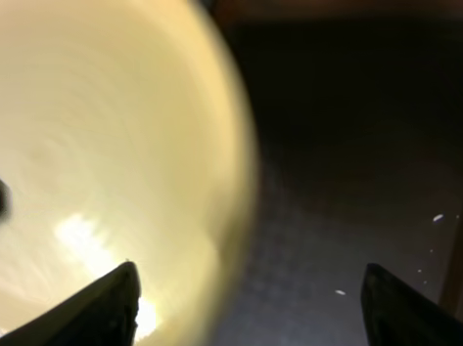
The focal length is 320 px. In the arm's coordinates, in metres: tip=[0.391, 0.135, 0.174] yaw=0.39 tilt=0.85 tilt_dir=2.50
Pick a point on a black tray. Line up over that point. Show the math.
Black tray: pixel (388, 92)
Spot straight below the gripper: (365, 274)
Offset right in the picture: about 0.033 m
Offset up in the picture: about 0.148 m
Picture right, in the arm's axes = (cos(yaw), sin(yaw)) = (cos(0.39), sin(0.39)) = (0.925, 0.380)
Picture up, in the arm's axes = (-sin(yaw), cos(yaw)) = (-0.380, 0.925)
Move = offset right * picture right + offset up * picture up = 0.033 * (0.925, 0.380) + 0.148 * (-0.380, 0.925) = (-0.026, 0.149) m
New position = tip + move = (0.391, 0.135) + (-0.026, 0.149) = (0.365, 0.284) m
Length of the move = sqrt((-0.026)^2 + 0.149^2) = 0.151 m
Lined up to begin with (within 0.02 m)? 0.151 >= 0.02, so no
